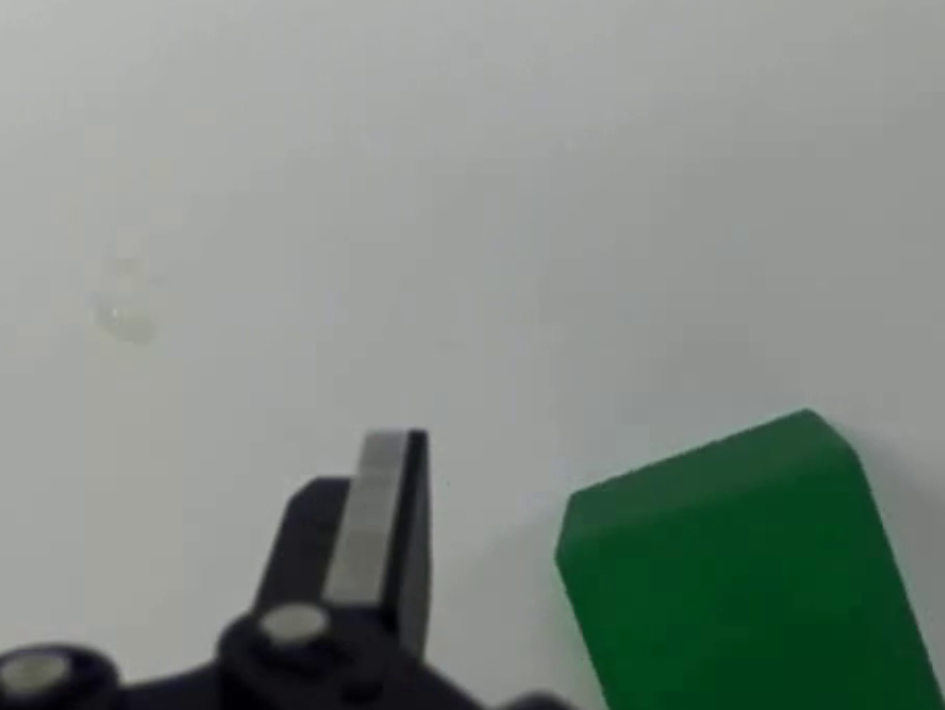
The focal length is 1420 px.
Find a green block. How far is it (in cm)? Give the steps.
Location: (729, 573)
Edges: (597, 674), (896, 569)
Size in the image = √((896 - 597)² + (674 - 569)²) = 317 px
True size ≈ 4.9 cm
Depth = focal length × true size / size in the image = 1420 × 4.9 / 317 = 21.9 cm
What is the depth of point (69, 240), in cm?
27.6
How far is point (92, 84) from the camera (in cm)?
27.4
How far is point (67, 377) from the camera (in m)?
0.277
